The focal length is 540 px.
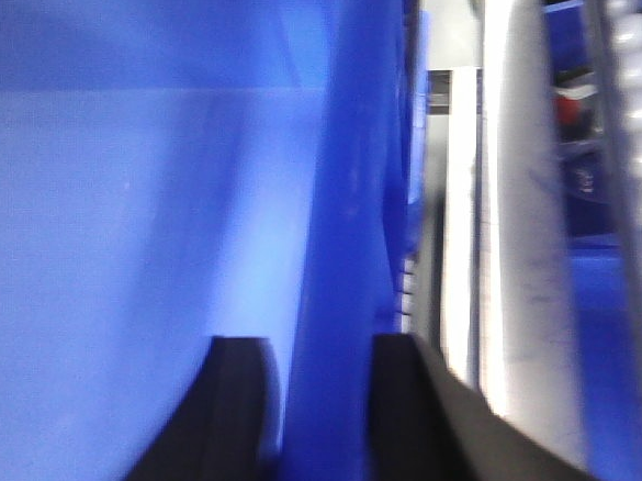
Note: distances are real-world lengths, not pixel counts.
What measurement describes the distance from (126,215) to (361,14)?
20.7cm

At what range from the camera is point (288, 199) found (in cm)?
30.4

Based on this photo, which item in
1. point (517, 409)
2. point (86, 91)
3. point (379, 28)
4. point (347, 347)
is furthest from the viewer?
point (86, 91)

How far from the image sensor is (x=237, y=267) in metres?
0.29

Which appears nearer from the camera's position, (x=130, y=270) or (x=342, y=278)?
(x=342, y=278)

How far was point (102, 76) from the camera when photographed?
0.33 m

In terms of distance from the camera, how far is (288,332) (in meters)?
0.28

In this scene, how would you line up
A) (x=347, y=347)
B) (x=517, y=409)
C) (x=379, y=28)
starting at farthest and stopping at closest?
(x=517, y=409), (x=379, y=28), (x=347, y=347)

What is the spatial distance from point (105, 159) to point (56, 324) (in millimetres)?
101

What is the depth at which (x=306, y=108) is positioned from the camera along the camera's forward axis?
1.065 ft

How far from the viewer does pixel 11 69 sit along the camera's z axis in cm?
32.9

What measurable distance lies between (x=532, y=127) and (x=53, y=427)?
30.7cm

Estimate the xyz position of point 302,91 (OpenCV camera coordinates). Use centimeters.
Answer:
(-1.1, -9.0, 32.5)

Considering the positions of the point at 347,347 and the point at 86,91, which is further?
the point at 86,91

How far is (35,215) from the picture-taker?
316mm

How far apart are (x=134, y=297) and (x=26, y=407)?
0.238 ft

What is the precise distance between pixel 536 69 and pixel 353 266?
0.29 meters

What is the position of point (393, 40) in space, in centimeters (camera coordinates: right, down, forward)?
(2.1, -5.7, 15.3)

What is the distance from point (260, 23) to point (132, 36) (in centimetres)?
7.5

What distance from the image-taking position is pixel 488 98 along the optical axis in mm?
340

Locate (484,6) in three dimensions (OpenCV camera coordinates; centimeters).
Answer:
(11.5, -16.5, 38.0)

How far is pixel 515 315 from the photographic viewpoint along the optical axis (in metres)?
0.27

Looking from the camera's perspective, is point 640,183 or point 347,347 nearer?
point 347,347
